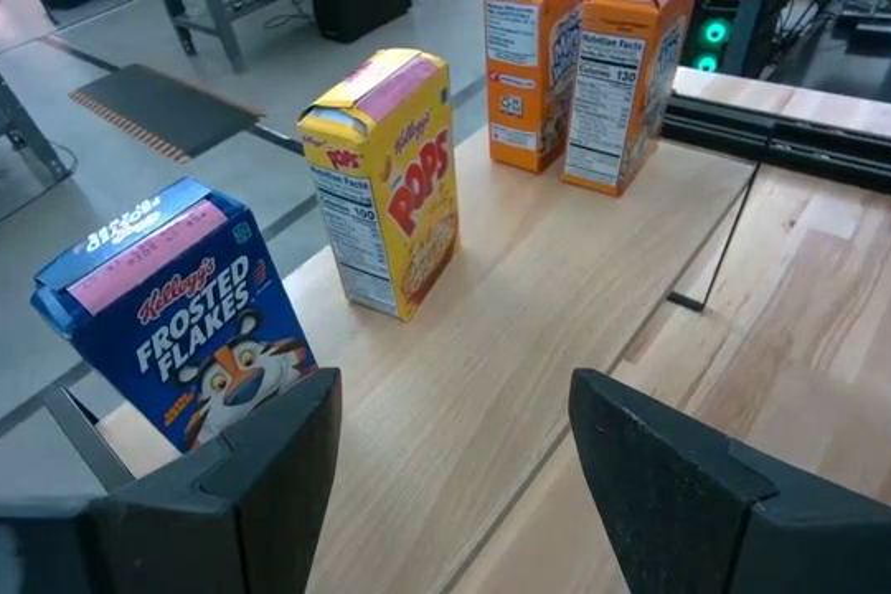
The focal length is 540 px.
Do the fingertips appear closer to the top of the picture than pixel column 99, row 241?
no
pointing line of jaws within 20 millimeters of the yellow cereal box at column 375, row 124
no
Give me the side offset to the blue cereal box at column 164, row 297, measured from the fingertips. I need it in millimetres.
96 millimeters left
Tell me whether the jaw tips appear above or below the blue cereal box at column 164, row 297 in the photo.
below
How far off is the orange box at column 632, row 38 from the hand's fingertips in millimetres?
260 millimeters
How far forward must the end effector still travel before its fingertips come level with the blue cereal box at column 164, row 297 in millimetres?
75 millimeters
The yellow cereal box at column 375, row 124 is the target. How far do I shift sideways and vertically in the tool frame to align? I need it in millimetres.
27 millimeters left; 49 millimeters up
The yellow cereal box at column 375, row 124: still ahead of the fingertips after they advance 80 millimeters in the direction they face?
yes
